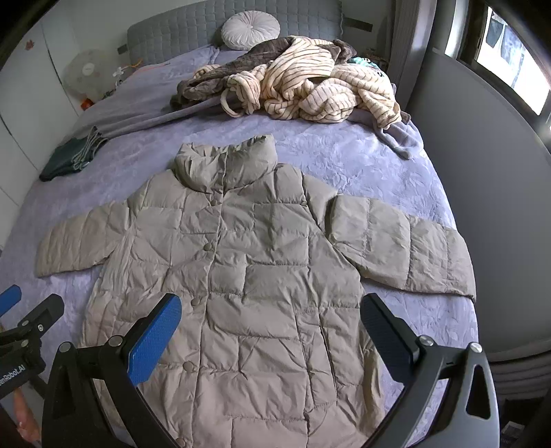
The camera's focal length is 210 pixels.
Q1. Find the distance between the surface at column 443, row 219 and the camera. I need it in mm.
A1. It's about 364 millimetres away.

Q2. Tell me how far into the scene the surface at column 416, row 225 sits, measured from the camera. I need it in mm.
A2. 358 millimetres or so.

Q3. Estimate how far from the lens the surface at column 143, row 219 is. I need it in mm.
A3. Around 391 millimetres.

Q4. What distance is there between the surface at column 416, row 225 and the surface at column 443, row 219? I need it in mm.
A4. ~100 millimetres

Q5. Which is nearest the camera out of the surface at column 226, row 172 and the surface at column 324, row 262?
A5. The surface at column 324, row 262 is nearer.

Q6. Which object has the greater depth, the surface at column 254, row 254 or the surface at column 412, row 180?
A6. The surface at column 412, row 180, it's more distant.

